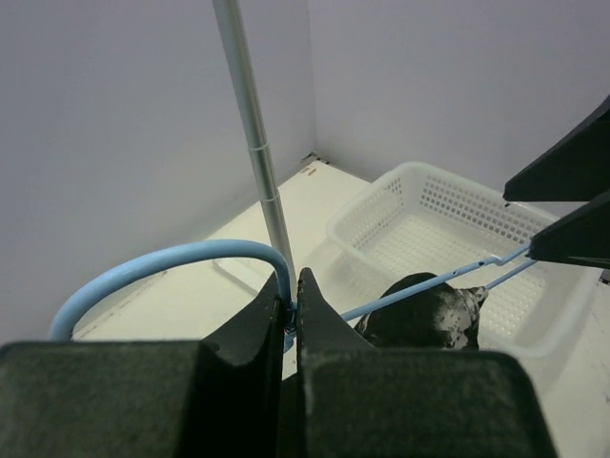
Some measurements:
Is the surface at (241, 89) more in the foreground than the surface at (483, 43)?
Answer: Yes
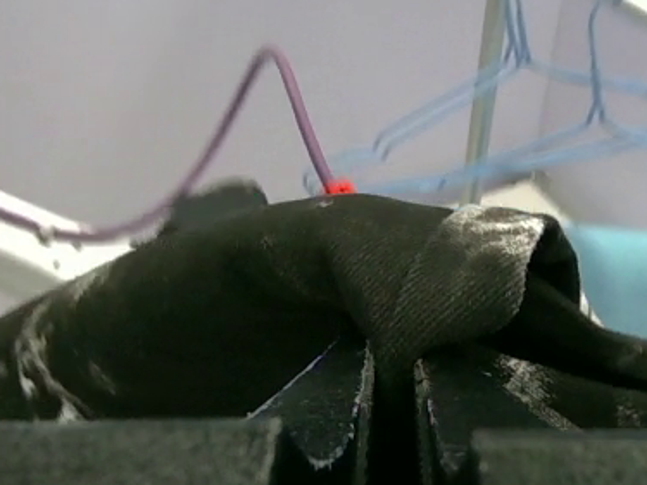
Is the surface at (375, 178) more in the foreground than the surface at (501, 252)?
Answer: No
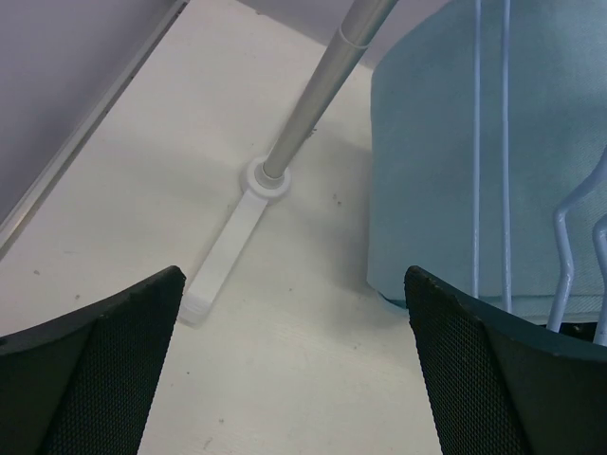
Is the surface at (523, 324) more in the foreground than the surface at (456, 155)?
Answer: Yes
